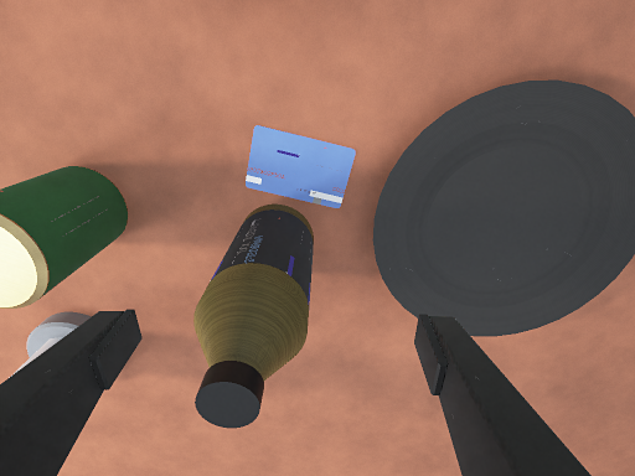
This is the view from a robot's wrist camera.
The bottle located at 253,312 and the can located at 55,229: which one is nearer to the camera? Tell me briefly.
The bottle is nearer the lens.
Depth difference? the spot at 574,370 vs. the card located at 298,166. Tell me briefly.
Roughly 89 mm.
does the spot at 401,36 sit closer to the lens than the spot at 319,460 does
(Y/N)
Y
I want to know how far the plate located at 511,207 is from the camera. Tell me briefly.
It's 310 mm away.
